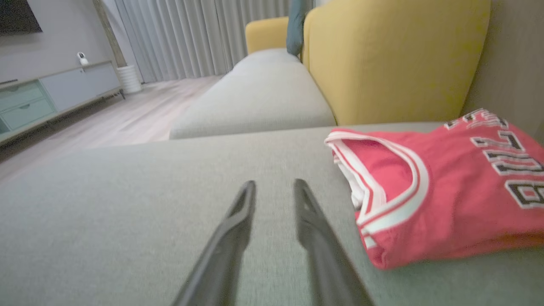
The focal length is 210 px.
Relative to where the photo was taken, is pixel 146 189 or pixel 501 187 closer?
pixel 501 187

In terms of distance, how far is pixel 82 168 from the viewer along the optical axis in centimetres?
42.5

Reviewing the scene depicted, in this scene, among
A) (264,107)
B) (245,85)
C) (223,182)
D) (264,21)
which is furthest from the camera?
(264,21)

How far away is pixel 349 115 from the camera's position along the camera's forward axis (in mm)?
596

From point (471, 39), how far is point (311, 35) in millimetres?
1015

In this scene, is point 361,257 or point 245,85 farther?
point 245,85

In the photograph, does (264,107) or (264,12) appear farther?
(264,12)

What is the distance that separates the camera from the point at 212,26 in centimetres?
321.9

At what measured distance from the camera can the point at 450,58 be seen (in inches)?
18.30

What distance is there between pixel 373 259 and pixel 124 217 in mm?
300

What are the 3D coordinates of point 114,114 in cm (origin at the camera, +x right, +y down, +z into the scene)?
(-166.3, -57.9, 215.9)

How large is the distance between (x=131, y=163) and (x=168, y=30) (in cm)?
386.3

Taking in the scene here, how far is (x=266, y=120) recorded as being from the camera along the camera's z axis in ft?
2.105

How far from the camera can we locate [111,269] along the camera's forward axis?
217 mm

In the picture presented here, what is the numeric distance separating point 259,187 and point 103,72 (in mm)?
3189

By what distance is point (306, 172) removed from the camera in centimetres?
30.6

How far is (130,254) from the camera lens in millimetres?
228

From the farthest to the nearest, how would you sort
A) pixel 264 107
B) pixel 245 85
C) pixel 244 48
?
pixel 244 48, pixel 245 85, pixel 264 107

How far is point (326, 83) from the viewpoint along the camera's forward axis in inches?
31.61

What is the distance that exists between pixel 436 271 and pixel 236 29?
388.5 centimetres

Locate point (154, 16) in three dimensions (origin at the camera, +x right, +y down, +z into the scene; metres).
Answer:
(-1.828, -2.395, 3.165)

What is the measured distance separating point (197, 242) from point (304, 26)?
177.5cm

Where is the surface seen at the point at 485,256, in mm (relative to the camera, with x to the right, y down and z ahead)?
(199, 80, 185)
